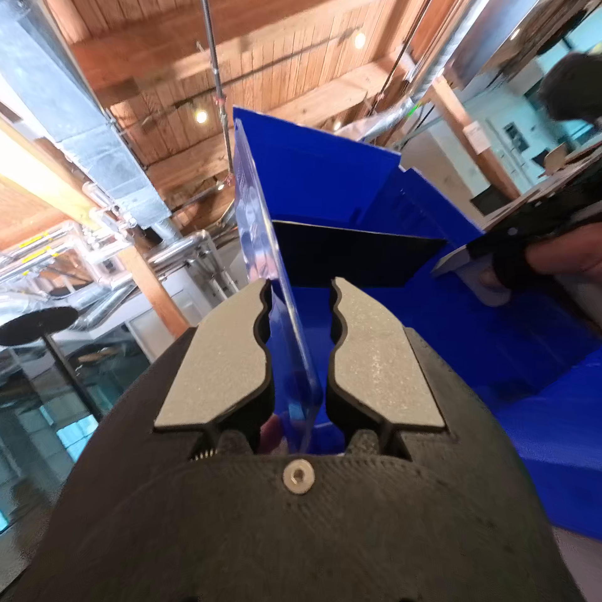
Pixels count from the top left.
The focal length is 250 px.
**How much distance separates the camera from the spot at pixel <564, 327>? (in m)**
0.19 meters.

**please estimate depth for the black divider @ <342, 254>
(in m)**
It's 0.23 meters away.

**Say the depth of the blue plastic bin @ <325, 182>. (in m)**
Its depth is about 0.31 meters.

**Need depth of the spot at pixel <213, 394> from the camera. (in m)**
The spot at pixel <213, 394> sits about 0.07 meters away.

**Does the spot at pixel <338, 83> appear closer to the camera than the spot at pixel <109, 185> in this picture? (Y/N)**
N

